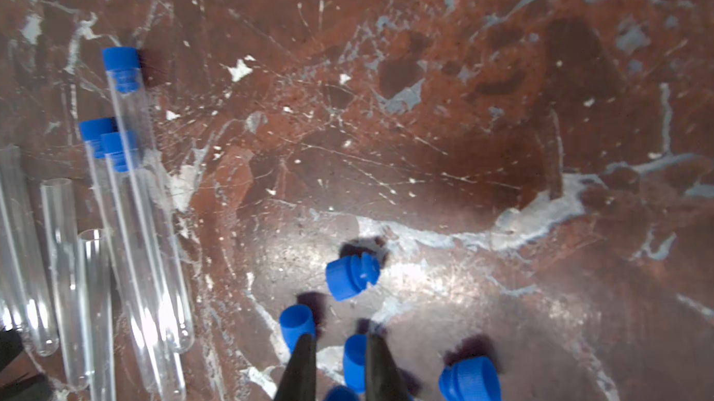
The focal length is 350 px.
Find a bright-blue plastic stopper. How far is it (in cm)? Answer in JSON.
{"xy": [296, 318], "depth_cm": 16.1}
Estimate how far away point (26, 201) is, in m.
0.250
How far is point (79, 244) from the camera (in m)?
0.235
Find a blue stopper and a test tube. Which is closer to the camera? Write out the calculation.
Blue stopper: at (468, 381), depth: about 13.1 cm
Test tube: at (55, 189), depth: about 23.2 cm
Comparison: 13.1 < 23.2
Closer to the camera: blue stopper
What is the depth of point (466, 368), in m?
0.134
